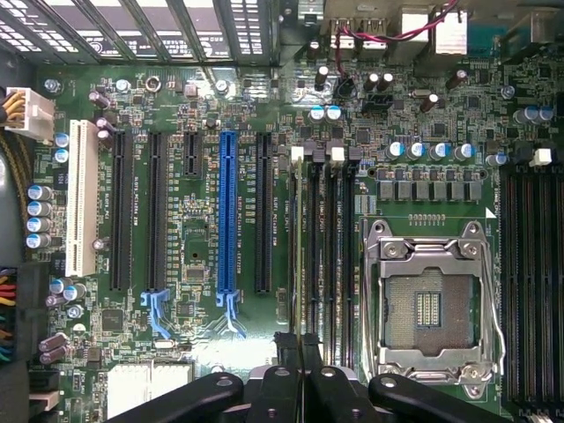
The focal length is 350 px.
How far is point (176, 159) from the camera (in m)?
0.204
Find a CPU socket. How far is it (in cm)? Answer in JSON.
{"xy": [432, 330], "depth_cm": 19.9}
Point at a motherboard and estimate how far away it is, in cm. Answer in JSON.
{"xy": [238, 206], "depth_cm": 20.3}
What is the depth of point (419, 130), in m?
0.206
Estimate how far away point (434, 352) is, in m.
0.198
